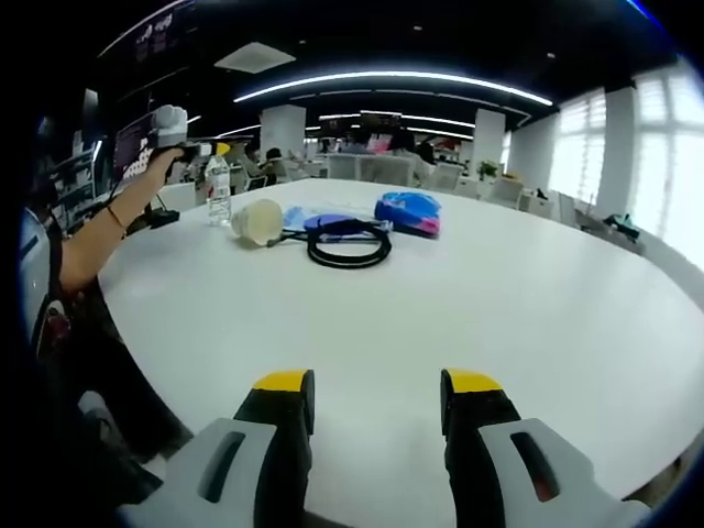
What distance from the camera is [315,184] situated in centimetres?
104.7

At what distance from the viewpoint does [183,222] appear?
470mm

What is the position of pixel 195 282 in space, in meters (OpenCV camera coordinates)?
(-0.232, 0.016, 0.245)

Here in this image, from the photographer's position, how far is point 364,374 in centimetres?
16.3

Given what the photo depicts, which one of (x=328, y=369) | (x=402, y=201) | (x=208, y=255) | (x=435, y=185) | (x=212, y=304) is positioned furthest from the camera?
(x=435, y=185)

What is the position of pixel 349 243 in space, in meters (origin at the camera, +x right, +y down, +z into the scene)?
(-0.034, -0.043, 0.383)

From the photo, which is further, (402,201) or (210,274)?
(402,201)

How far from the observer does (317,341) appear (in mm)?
189

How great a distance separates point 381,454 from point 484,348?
13.7 centimetres

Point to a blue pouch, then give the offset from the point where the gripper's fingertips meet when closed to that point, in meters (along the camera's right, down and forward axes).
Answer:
[407, 211], offset (0.062, -0.169, 0.313)

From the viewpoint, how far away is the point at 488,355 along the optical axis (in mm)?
182

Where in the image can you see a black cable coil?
(349, 244)

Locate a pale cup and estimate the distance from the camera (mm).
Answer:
(255, 221), 335 mm

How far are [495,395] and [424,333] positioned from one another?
0.431 ft

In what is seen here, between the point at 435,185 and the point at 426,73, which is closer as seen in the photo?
the point at 435,185

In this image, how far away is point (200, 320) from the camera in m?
0.187

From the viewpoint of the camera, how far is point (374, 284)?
0.280 metres

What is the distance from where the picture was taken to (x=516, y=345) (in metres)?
0.191

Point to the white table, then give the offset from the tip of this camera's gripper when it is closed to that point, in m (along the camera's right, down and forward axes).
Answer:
(528,297), offset (0.214, -0.016, 0.147)

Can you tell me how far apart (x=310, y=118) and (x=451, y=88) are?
11.060ft

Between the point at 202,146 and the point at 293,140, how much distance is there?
558.9 centimetres
